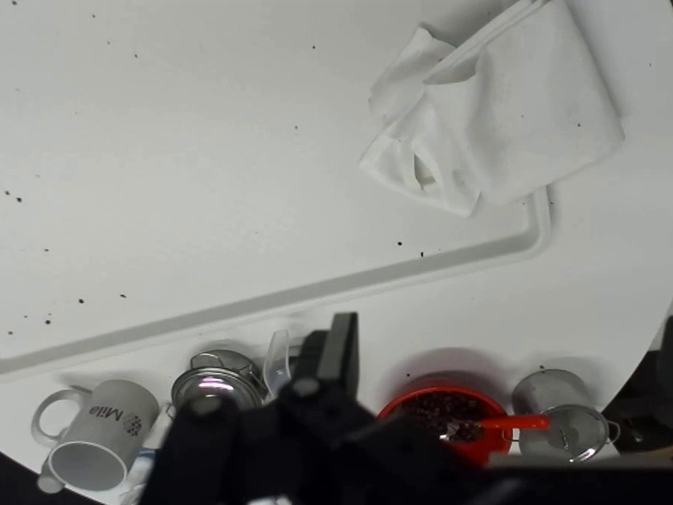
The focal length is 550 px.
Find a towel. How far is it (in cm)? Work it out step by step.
Pixel: (515, 106)
Opposite edges: (370, 143), (602, 71)
Apparent size = sqrt((602 - 370)^2 + (143 - 71)^2) = 243 px
Physical size: about 20.5 cm
Depth = focal length * physical size / apparent size = 550 * 20.5 / 243 = 46.4 cm
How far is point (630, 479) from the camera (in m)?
0.085
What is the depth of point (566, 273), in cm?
59.4
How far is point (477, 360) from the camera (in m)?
0.653
